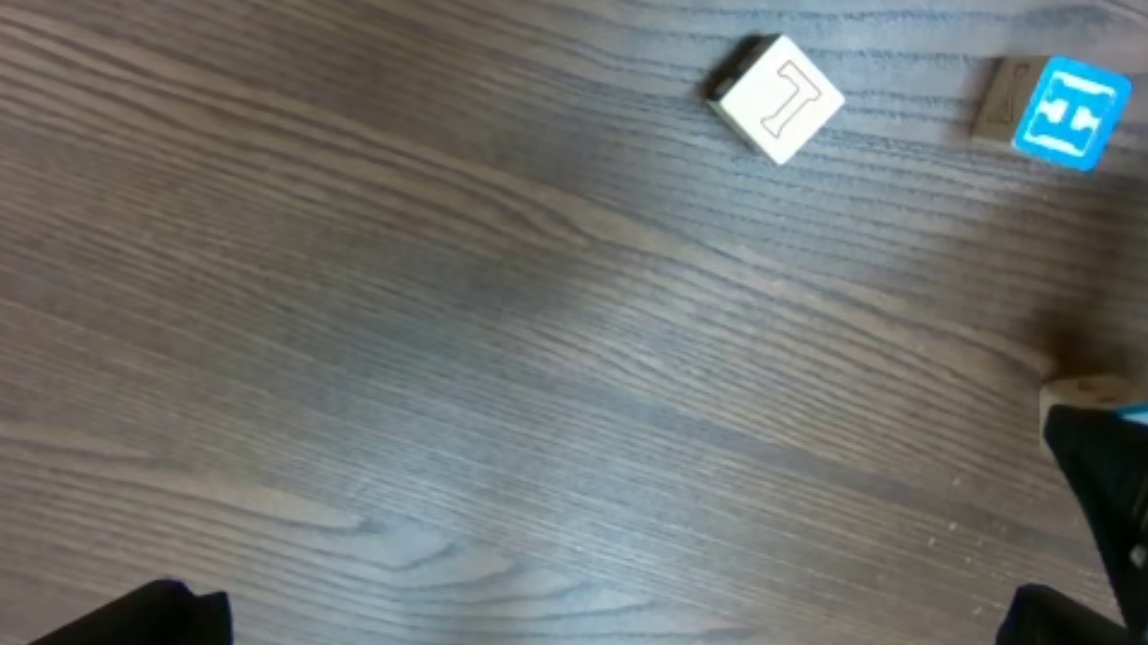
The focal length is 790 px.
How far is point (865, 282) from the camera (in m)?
0.30
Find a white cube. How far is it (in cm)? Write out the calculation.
Pixel: (778, 99)
Opposite edges: (740, 134), (812, 62)
Size in the image = √((812 − 740)² + (134 − 62)²) = 102 px
Real size ≈ 3.1 cm
Depth = focal length × real size / size in the image = 790 × 3.1 / 102 = 24.0 cm
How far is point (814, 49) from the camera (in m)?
0.28
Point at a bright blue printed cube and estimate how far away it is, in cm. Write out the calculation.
Pixel: (1055, 99)
Opposite edges: (1039, 156), (1067, 59)
Size in the image = √((1067 − 1039)² + (156 − 59)²) = 101 px
Real size ≈ 3.1 cm
Depth = focal length × real size / size in the image = 790 × 3.1 / 101 = 24.2 cm
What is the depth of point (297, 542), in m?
0.35
